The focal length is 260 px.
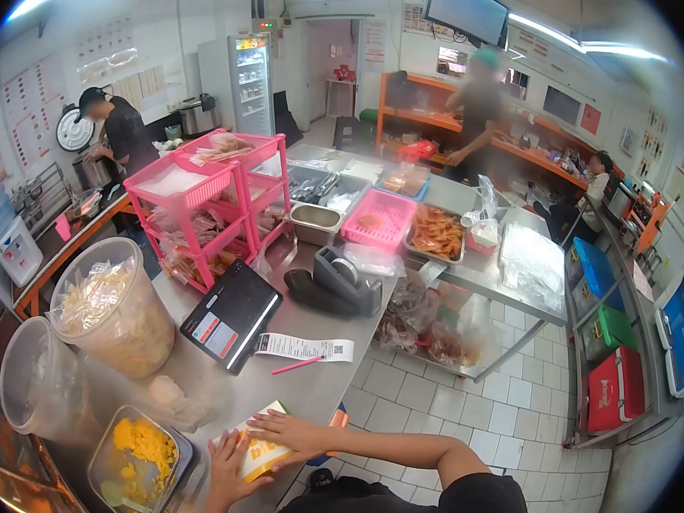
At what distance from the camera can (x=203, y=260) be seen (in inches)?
21.05

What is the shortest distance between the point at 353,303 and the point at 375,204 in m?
0.473

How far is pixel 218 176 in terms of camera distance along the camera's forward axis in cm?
49.3

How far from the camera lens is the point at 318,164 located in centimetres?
111.9

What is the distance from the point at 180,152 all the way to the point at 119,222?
56.60 inches

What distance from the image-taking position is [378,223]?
36.54 inches

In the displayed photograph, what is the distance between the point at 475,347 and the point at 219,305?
1.248 metres

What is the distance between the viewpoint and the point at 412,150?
7.035ft

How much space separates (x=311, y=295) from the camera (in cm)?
67.5

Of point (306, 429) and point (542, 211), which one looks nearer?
point (306, 429)

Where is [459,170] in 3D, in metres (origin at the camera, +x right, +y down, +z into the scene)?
(0.966, -0.708, 1.922)

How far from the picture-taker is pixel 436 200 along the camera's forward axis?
1.089 meters

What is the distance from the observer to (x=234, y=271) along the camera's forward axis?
0.629 metres

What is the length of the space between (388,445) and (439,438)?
0.288 ft

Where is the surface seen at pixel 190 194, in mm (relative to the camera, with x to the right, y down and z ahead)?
(-294, -123, 443)

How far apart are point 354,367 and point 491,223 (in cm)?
68.2

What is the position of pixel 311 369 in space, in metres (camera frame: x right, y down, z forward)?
(-0.068, 0.256, 0.557)

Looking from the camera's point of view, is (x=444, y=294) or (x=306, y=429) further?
(x=444, y=294)

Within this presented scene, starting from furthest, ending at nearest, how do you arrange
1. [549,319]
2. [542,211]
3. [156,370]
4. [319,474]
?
[542,211], [319,474], [549,319], [156,370]

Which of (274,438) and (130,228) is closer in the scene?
(274,438)

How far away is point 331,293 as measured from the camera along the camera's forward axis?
0.670 meters

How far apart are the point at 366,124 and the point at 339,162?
186.3 cm

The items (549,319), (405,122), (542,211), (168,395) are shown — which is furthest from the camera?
(405,122)
